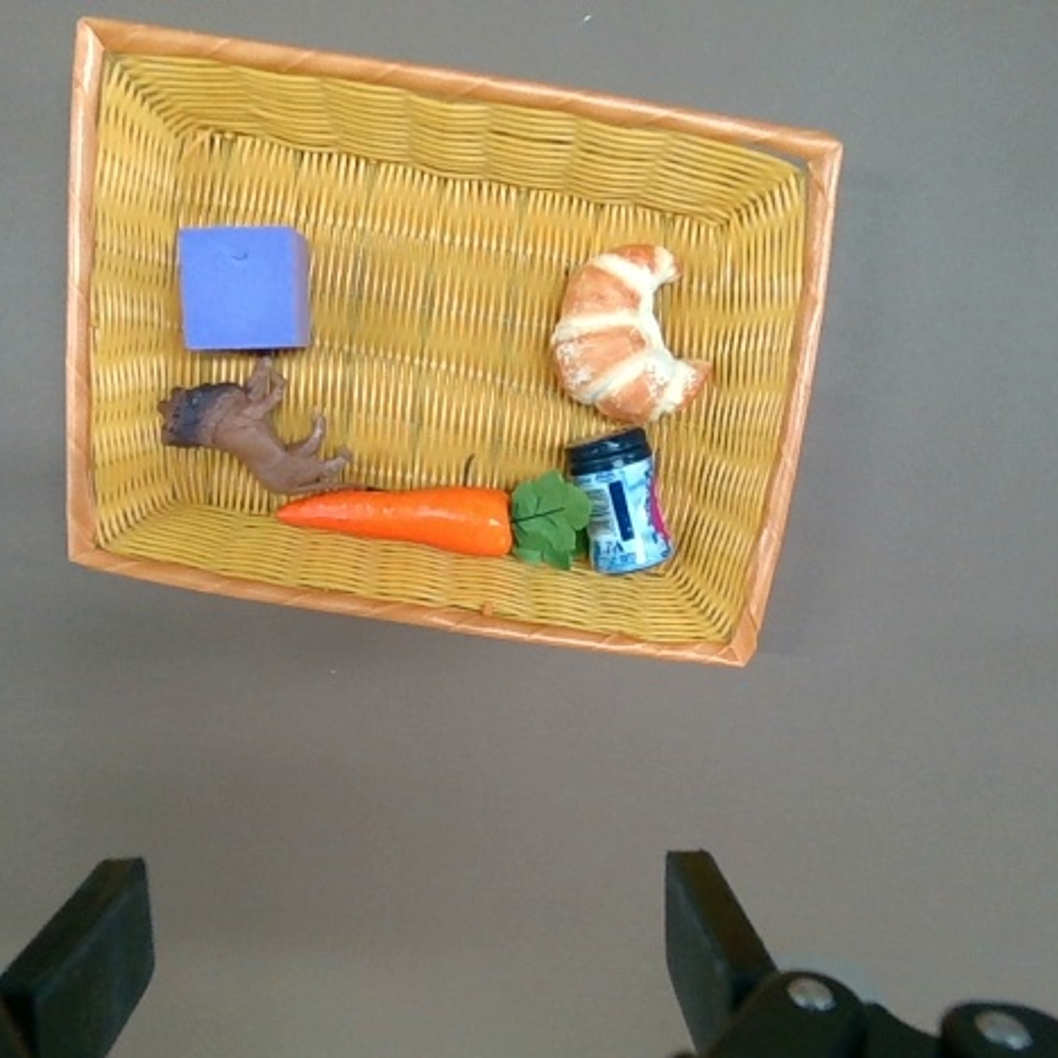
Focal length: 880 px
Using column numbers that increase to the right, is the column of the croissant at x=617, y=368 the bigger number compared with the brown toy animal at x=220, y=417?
yes
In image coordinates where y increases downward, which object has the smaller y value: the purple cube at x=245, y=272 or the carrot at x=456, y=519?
the purple cube
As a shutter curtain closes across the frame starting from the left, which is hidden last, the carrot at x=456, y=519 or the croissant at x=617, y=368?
the croissant
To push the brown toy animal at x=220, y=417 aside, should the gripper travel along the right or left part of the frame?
left
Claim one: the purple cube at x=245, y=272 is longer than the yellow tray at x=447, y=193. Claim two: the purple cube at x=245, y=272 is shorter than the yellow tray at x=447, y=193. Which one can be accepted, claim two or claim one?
claim two
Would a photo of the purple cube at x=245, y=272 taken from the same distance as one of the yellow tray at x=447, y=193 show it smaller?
yes
